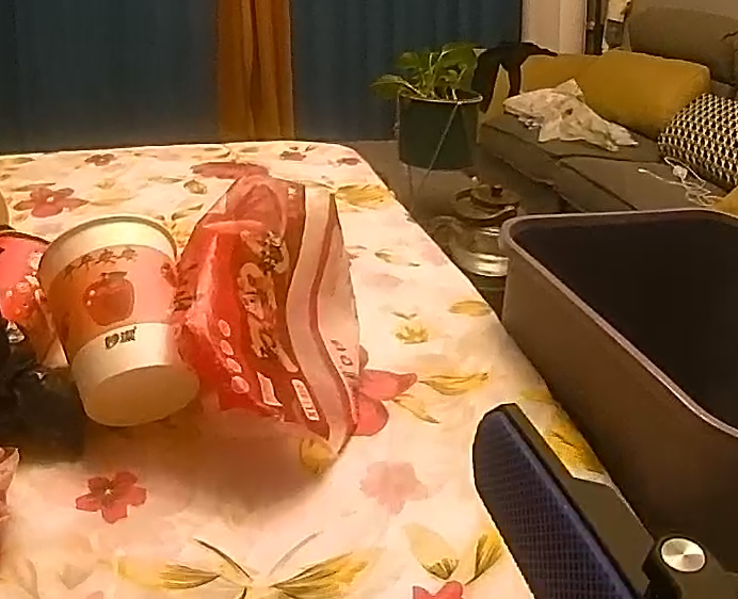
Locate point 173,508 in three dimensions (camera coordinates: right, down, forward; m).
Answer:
(-0.074, 0.085, 0.246)

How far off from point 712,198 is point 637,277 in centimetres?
164.9

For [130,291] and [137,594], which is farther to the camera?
[130,291]

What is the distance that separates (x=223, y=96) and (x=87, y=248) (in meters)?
2.979

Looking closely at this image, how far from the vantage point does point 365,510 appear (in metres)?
0.257

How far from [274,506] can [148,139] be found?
10.089 feet

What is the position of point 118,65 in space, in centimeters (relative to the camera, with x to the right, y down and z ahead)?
(-115.8, -111.6, 282.5)

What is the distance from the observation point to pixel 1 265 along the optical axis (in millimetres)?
300

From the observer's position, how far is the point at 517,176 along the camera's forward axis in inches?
93.93

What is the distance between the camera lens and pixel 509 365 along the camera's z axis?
1.173 feet

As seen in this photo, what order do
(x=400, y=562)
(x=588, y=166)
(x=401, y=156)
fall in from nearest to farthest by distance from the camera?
1. (x=400, y=562)
2. (x=401, y=156)
3. (x=588, y=166)

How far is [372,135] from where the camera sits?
3.299 metres

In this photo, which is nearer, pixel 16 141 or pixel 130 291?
pixel 130 291

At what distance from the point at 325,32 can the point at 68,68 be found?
49.99 inches

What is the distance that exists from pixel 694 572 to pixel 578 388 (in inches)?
9.74

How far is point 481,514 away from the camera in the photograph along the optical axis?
25.7 centimetres

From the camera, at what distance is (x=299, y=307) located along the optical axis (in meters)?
0.330

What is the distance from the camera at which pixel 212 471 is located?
0.268 m

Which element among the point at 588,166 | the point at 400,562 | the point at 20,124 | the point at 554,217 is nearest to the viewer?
the point at 400,562

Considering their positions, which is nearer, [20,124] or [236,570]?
[236,570]

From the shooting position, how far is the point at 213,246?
0.977 ft

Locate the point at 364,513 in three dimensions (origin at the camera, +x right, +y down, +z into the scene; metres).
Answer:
(0.001, 0.085, 0.255)

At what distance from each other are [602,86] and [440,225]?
182.4 cm
